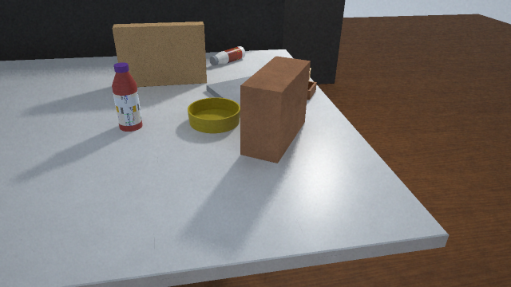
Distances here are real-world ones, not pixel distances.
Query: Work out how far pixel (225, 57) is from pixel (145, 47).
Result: 11.6 inches
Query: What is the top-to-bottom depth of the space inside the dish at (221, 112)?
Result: 1.2 inches
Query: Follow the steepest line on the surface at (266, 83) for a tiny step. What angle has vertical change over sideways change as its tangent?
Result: 0°
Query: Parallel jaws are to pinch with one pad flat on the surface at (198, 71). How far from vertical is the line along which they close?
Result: 90°
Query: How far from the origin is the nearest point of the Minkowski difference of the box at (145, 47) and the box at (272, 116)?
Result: 11.3 inches
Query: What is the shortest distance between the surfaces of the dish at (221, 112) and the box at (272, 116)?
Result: 2.3 inches
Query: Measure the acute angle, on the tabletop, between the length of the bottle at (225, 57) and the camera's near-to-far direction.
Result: 41°
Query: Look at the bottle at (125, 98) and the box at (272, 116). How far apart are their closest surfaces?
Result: 10.3 inches
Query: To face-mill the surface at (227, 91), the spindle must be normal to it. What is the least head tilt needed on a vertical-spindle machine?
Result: 0°
